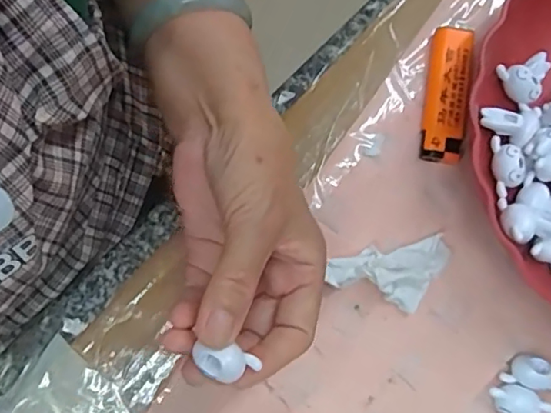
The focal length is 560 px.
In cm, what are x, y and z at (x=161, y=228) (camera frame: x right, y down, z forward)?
(-6.8, 1.3, 33.0)

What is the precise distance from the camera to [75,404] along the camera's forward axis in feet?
1.009

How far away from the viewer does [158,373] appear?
1.016 ft

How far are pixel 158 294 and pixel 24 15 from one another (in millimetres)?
170

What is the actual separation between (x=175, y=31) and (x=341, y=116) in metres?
0.111

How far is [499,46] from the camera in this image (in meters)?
0.319

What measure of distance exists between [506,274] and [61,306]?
0.850 ft

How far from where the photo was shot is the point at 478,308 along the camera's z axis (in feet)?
1.068

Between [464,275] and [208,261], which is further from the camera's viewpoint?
[464,275]

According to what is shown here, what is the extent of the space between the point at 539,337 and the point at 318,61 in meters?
0.209

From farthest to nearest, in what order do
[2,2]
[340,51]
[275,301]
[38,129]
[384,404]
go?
[340,51] → [384,404] → [275,301] → [38,129] → [2,2]

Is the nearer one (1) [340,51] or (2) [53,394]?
(2) [53,394]

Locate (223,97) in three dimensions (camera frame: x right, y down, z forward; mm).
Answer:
(-25, -53, 271)

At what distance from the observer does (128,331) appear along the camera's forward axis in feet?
1.022

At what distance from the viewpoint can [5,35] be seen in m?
0.205

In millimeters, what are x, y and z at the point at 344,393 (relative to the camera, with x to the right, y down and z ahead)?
(38, 104, 314)

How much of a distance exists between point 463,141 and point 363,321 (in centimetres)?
12.0

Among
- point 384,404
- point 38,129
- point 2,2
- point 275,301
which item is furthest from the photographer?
point 384,404

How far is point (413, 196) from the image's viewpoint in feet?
1.089

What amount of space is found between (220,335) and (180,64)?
0.446 ft

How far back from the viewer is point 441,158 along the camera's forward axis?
12.96 inches

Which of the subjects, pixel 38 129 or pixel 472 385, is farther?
pixel 472 385

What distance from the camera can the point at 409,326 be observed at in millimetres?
320
